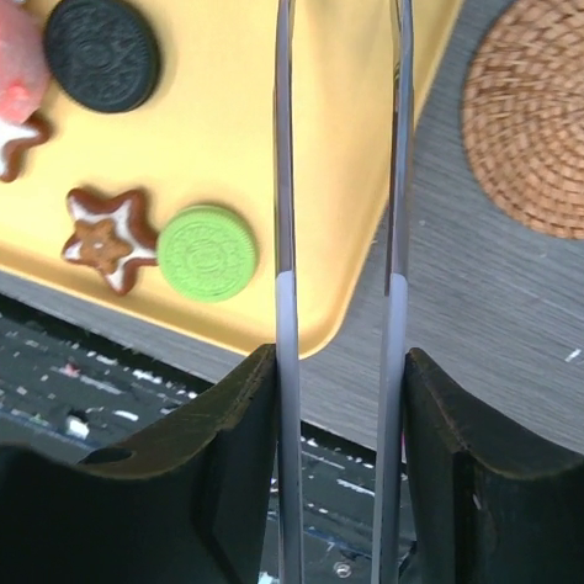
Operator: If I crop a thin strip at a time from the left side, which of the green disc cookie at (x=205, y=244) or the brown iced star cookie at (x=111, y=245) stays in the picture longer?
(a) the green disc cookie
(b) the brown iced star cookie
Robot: a
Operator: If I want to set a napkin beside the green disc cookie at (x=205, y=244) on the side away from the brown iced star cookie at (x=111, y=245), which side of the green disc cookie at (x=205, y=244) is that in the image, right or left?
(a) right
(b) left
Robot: a
